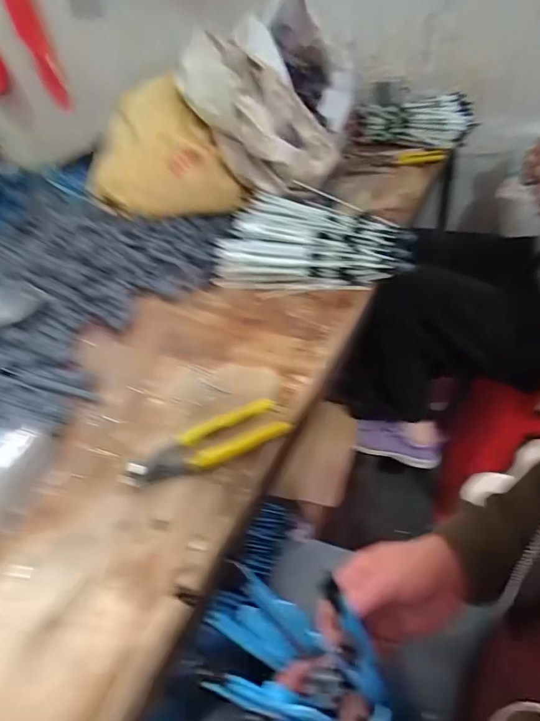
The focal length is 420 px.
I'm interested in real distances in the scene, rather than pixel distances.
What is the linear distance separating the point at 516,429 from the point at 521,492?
2.147 ft

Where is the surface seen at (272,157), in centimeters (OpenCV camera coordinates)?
(0.4, -38.8, 80.7)

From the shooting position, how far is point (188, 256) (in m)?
0.80

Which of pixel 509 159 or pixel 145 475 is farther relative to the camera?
pixel 509 159

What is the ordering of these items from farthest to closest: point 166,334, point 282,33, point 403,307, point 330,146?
point 282,33 > point 330,146 > point 403,307 > point 166,334

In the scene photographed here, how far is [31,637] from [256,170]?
795 millimetres

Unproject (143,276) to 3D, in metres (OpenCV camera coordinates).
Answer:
(-0.225, -0.150, 0.749)

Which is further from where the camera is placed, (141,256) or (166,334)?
(141,256)

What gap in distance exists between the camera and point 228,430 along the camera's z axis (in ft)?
1.49

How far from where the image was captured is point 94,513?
0.41m

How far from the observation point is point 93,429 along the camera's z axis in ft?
1.62

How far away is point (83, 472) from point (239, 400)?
0.600ft

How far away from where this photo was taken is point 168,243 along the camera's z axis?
2.703 ft

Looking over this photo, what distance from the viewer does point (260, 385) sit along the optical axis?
1.660 ft

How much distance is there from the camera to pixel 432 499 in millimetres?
1213

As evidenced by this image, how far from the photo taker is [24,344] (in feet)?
2.00

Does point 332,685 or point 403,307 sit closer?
point 332,685

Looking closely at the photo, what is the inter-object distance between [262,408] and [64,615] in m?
0.25

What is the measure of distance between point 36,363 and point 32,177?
0.76 metres

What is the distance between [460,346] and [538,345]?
0.17 meters

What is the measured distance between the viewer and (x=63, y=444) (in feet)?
1.54

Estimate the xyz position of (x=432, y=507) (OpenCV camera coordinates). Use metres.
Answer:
(0.459, 0.416, 1.192)

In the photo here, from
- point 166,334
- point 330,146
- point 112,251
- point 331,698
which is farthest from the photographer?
point 330,146
